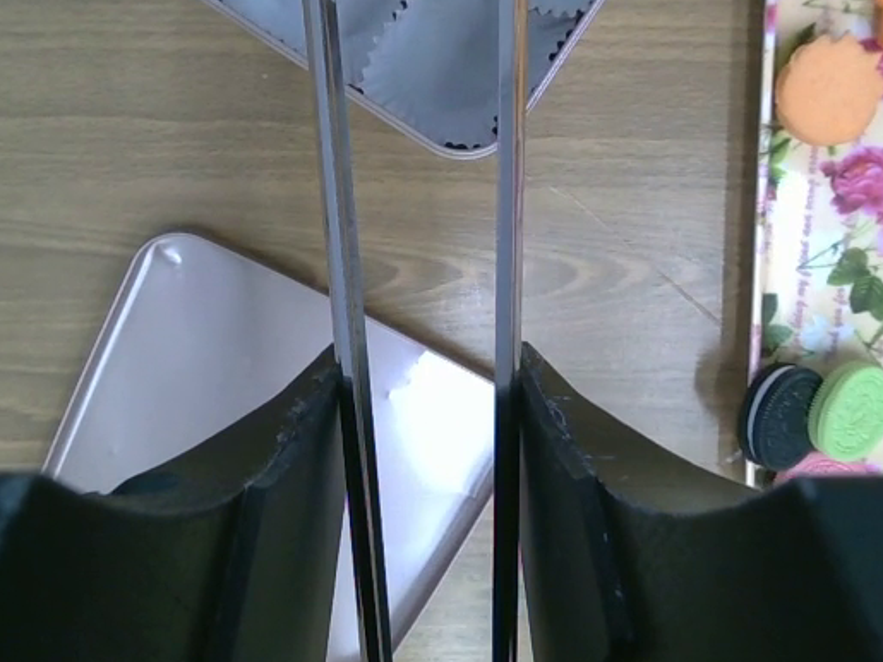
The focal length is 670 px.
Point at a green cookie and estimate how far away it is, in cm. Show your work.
Position in the image: (856, 400)
Opposite edges: (830, 455), (874, 366)
Apparent span = √((874 − 830)² + (455 − 366)²) = 99 px
True span ≈ 4.2 cm
Depth = focal length × true span / apparent span = 670 × 4.2 / 99 = 28.4 cm
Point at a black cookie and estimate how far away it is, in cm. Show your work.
Position in the image: (772, 426)
Opposite edges: (771, 468), (785, 364)
Apparent span = √((785 − 771)² + (468 − 364)²) = 105 px
True span ≈ 4.4 cm
Depth = focal length × true span / apparent span = 670 × 4.4 / 105 = 28.1 cm
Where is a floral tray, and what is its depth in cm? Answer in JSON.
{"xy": [868, 234], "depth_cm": 28.0}
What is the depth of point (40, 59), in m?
0.267
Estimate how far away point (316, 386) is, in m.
0.116
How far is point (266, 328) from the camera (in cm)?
29.2
